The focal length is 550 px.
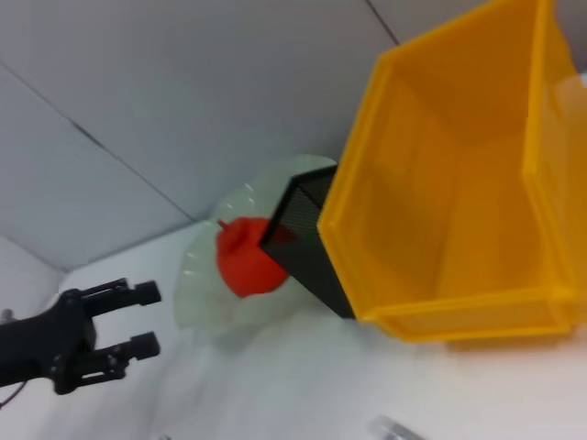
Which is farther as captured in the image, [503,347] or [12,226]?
[12,226]

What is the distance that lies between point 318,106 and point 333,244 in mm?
288

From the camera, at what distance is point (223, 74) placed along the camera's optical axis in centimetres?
60.2

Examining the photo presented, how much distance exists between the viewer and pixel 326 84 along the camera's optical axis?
0.59 meters

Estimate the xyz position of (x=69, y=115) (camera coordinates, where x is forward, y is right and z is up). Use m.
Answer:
(0.709, -0.291, 0.135)

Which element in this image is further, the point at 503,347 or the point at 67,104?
the point at 67,104

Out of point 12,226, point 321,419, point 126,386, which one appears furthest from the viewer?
point 12,226

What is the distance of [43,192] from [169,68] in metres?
0.38

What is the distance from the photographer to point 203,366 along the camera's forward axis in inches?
22.22

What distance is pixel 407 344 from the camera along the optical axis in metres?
0.41

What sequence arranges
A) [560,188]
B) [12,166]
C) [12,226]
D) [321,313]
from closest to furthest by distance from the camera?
1. [560,188]
2. [321,313]
3. [12,166]
4. [12,226]

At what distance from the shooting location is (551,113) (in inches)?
12.24

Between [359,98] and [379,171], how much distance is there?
0.21 meters

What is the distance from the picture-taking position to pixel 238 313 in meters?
0.48

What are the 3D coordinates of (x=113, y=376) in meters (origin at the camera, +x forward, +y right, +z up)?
(0.432, -0.144, -0.120)

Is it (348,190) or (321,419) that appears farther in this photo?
(321,419)

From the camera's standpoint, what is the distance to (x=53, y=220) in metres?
0.92

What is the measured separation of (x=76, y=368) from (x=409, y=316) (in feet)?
0.84

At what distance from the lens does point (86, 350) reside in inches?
17.53

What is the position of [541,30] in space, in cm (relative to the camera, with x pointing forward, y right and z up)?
(33.8, 14.6, 11.5)

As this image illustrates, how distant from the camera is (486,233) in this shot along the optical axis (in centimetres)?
42.2

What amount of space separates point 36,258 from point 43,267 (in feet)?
0.07

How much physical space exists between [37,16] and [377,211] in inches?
17.65
